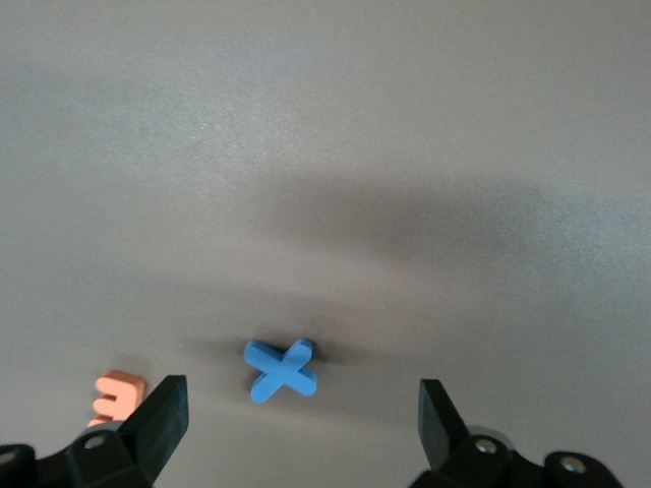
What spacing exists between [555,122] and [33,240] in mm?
245

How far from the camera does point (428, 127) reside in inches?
6.78

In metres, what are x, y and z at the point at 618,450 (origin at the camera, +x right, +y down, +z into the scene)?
(0.146, 0.102, 0.197)

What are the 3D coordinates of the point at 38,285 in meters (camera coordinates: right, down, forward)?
(-0.140, 0.018, 0.188)

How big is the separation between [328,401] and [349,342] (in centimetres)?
3.3

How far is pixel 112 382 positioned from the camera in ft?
0.620

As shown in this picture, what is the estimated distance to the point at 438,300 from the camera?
186mm

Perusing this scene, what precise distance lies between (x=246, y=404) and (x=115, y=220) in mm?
109

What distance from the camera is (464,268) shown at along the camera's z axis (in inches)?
7.20

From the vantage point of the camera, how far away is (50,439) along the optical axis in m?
0.203

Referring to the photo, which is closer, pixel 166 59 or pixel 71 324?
pixel 166 59

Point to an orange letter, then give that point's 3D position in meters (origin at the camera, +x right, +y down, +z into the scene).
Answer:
(115,394), at (-0.104, 0.071, 0.190)

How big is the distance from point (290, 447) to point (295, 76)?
0.179 meters

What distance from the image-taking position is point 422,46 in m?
0.166

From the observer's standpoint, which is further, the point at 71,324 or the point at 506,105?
the point at 71,324

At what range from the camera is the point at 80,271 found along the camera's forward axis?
0.613ft

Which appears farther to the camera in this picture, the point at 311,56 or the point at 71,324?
the point at 71,324

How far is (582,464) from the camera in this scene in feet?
0.309

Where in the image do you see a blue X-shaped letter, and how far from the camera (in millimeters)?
[282,369], 186 millimeters
